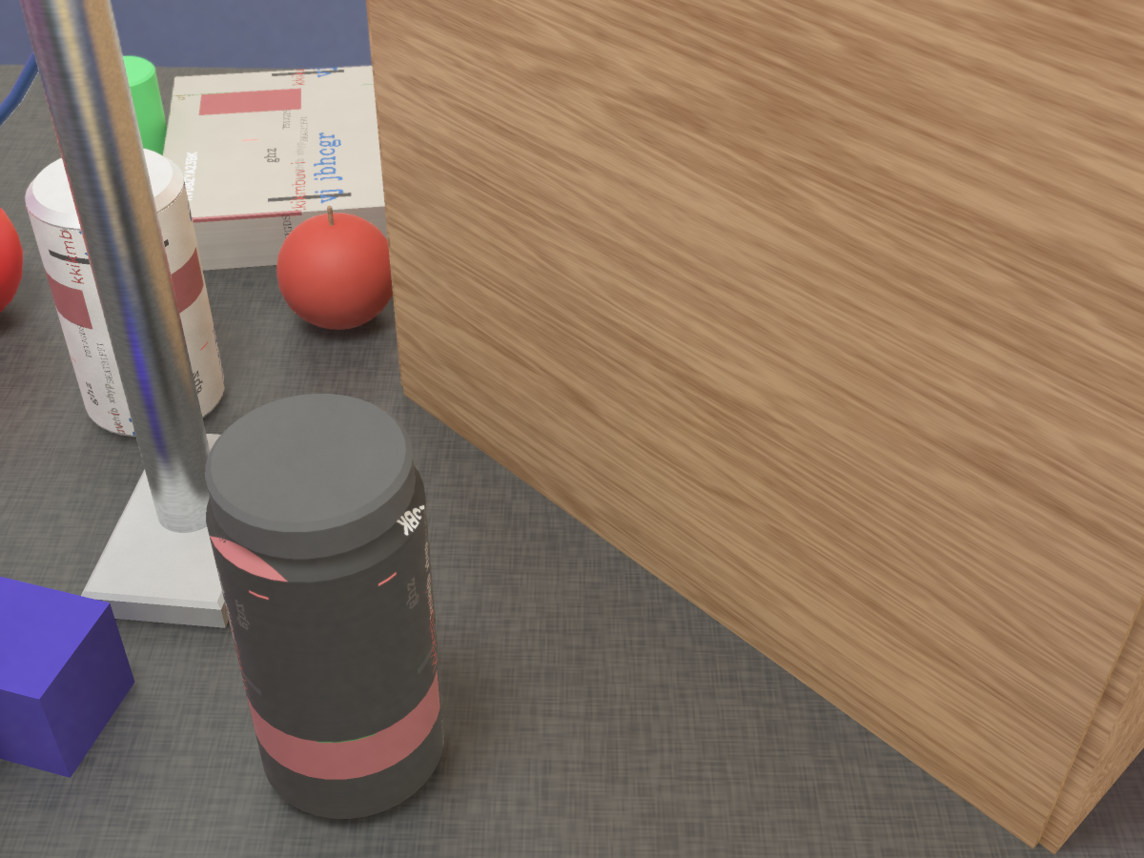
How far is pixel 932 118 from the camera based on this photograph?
362mm

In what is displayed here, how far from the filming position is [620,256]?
0.49m

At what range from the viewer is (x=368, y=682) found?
42.7cm

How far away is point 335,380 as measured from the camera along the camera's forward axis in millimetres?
666

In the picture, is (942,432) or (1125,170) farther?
(942,432)

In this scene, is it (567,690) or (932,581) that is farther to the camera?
(567,690)

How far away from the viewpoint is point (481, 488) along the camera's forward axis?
608mm

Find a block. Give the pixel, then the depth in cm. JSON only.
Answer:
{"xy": [56, 675], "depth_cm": 46.7}

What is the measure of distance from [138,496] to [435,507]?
0.13m

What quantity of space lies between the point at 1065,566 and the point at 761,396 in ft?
0.38

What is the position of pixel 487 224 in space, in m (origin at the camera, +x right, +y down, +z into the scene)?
(-0.034, -0.082, 0.539)

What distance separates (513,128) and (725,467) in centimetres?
14.9

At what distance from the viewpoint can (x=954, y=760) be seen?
48.1 centimetres

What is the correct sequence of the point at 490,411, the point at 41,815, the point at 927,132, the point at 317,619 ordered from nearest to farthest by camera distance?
1. the point at 927,132
2. the point at 317,619
3. the point at 41,815
4. the point at 490,411

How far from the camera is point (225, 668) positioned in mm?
528

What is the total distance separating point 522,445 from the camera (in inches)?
23.56

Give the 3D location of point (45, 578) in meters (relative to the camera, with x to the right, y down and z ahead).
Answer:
(-0.222, 0.063, 0.563)

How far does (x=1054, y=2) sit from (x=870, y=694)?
10.55 inches
